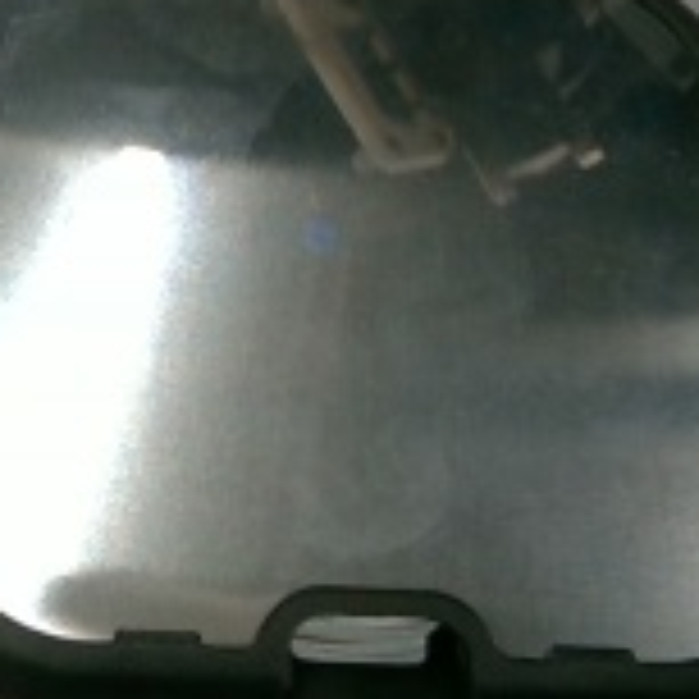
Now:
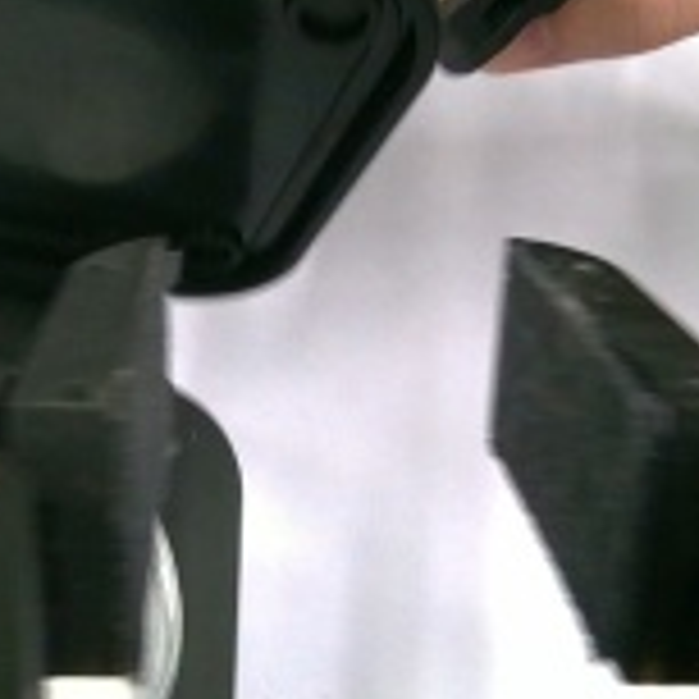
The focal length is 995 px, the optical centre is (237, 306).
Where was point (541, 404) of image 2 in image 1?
on the gripper
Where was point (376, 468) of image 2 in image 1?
out of view
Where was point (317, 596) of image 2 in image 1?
out of view
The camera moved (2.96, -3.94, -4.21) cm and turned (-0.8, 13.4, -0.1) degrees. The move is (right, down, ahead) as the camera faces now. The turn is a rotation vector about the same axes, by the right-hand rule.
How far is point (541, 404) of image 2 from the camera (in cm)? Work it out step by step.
Match in image 1: it moves with the camera, so can't triangulate
Estimated depth ~ 9.6 cm
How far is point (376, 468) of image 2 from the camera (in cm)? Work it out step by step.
Match in image 1: out of view, so can't triangulate
Estimated depth ~ 24.9 cm
